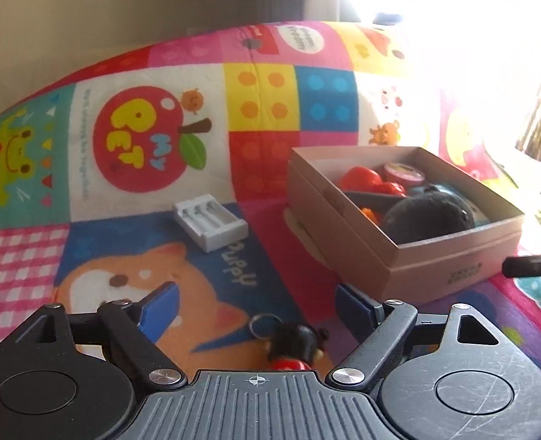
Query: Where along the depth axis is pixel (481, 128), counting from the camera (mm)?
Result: 570 mm
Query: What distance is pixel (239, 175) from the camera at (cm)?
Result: 38.9 cm
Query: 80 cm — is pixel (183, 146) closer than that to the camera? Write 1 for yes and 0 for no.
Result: 1
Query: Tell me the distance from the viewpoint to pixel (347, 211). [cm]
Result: 23.9 cm
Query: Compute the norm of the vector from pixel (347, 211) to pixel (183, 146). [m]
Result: 0.218 m
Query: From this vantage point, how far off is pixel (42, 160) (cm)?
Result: 29.2 cm
